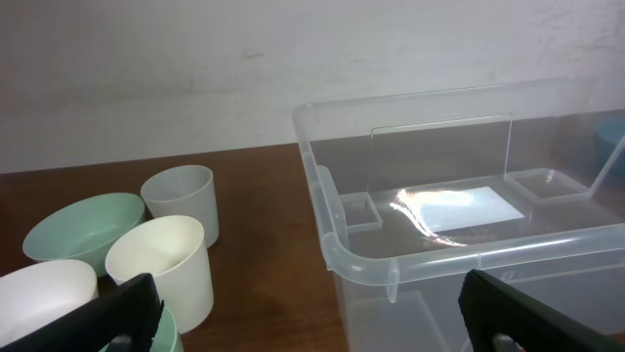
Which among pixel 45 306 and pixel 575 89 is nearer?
pixel 45 306

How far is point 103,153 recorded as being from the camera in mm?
594

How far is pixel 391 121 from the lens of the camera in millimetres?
397

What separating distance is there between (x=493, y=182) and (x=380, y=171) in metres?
0.166

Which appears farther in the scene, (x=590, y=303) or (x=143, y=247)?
(x=143, y=247)

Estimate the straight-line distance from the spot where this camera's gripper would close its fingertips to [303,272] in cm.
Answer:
24.6

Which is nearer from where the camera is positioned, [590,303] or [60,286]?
[590,303]

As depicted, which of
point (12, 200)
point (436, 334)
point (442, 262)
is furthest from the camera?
point (12, 200)

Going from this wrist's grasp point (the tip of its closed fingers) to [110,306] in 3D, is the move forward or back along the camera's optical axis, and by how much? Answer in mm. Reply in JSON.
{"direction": "back", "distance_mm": 22}

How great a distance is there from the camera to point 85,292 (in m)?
0.288

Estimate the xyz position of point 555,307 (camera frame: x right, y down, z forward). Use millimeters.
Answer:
(163, 88, 212)

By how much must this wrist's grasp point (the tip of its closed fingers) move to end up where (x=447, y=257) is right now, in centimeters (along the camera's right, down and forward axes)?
(6.5, 0.5, 5.7)

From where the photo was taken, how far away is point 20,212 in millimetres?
471

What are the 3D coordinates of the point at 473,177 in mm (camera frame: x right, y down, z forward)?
(228, 1, 452)

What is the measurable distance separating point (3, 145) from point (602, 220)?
36.40 inches

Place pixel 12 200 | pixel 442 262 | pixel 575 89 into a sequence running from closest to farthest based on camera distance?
pixel 442 262, pixel 575 89, pixel 12 200

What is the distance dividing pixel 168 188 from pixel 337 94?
0.347m

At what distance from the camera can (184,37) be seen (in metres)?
0.514

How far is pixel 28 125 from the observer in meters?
0.558

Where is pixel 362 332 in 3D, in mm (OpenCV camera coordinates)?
(32, 101, 204)

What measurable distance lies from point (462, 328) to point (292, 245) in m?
0.204

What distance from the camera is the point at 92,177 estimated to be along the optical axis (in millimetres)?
557

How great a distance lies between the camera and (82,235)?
404 millimetres

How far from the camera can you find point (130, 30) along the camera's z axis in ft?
1.648

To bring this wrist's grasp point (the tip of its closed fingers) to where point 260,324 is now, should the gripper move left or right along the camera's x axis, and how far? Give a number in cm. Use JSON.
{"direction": "left", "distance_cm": 4.7}

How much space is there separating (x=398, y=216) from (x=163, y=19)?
1.536 feet

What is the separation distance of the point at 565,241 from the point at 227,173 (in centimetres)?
46.7
